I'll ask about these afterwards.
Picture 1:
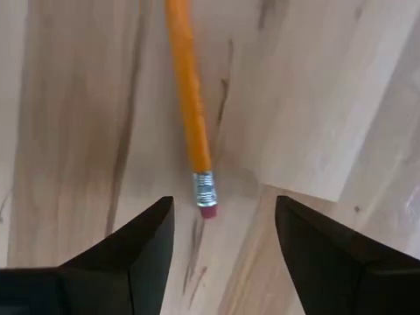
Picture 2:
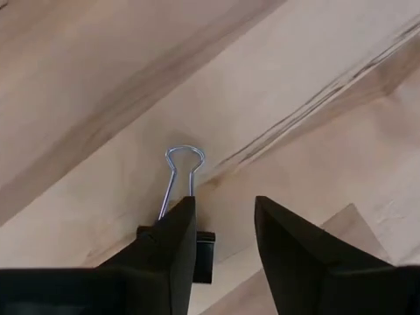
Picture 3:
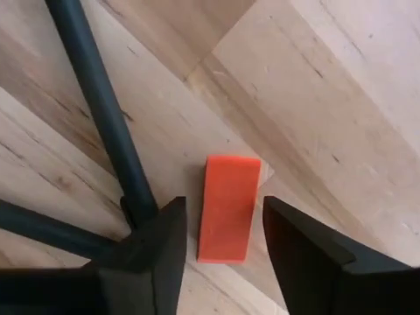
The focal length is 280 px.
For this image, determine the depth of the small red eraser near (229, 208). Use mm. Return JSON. {"value_mm": 109}
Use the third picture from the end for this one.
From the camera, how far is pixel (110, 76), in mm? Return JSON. {"value_mm": 101}
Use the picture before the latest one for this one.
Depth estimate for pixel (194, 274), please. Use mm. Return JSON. {"value_mm": 118}
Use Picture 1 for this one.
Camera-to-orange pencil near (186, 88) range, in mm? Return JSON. {"value_mm": 100}
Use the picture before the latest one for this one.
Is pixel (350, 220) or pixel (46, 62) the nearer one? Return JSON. {"value": "pixel (46, 62)"}
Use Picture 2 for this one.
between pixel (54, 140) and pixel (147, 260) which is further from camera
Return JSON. {"value": "pixel (54, 140)"}
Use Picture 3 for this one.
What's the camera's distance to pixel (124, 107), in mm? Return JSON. {"value_mm": 99}
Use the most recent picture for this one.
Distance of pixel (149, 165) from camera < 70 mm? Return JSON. {"value": false}
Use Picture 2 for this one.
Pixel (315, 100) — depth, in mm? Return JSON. {"value_mm": 118}
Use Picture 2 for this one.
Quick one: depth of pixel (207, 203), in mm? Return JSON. {"value_mm": 120}
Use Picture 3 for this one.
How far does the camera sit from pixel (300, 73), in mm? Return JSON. {"value_mm": 101}
